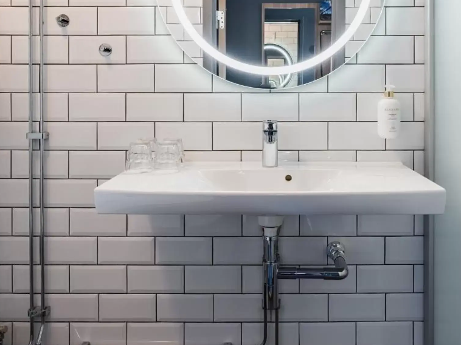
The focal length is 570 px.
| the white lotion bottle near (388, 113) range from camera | 149.0 cm. |
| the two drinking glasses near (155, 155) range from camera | 149.0 cm. |
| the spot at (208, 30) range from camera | 156.8 cm. |
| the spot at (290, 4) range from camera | 157.6 cm. |
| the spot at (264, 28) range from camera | 157.5 cm. |
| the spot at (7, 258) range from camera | 157.0 cm. |
